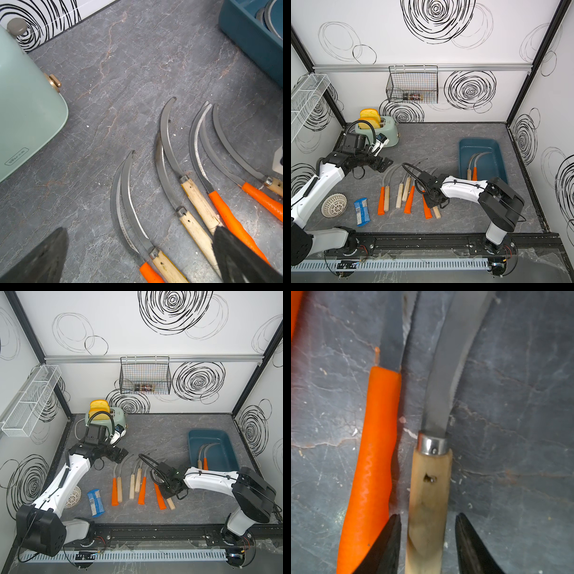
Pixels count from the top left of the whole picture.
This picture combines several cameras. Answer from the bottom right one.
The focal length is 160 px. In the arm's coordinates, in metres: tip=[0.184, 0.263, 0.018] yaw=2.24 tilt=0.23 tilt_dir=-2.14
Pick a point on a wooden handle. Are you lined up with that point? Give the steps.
Wooden handle: pixel (430, 487)
Going straight down, the gripper lands at: (429, 522)
Gap right in the image ≈ 0.002 m
Gap up in the image ≈ 0.029 m
Image right, in the arm's axes = (cos(yaw), sin(yaw)) = (cos(2.24), sin(2.24)) = (-0.620, 0.784)
Image up, in the arm's axes = (-sin(yaw), cos(yaw)) = (-0.784, -0.620)
Move = gap right × image right + gap up × image up = 0.002 × (-0.620, 0.784) + 0.029 × (-0.784, -0.620) = (-0.024, -0.016) m
New position = tip + move = (0.184, 0.263) + (-0.024, -0.016) = (0.160, 0.247) m
Length of the move = √((-0.024)² + (-0.016)²) = 0.029 m
Lined up (within 0.02 m)? 0.029 ≥ 0.02, so no
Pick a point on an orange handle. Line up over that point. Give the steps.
Orange handle: pixel (372, 462)
Going straight down, the gripper lands at: (429, 522)
Gap right in the image ≈ -0.029 m
Gap up in the image ≈ 0.037 m
Image right, in the arm's axes = (cos(yaw), sin(yaw)) = (cos(2.24), sin(2.24)) = (-0.620, 0.784)
Image up, in the arm's axes = (-sin(yaw), cos(yaw)) = (-0.784, -0.620)
Move = gap right × image right + gap up × image up = -0.029 × (-0.620, 0.784) + 0.037 × (-0.784, -0.620) = (-0.011, -0.046) m
New position = tip + move = (0.184, 0.263) + (-0.011, -0.046) = (0.173, 0.217) m
Length of the move = √((-0.011)² + (-0.046)²) = 0.047 m
Lined up before the move (within 0.02 m)? 0.047 ≥ 0.02, so no
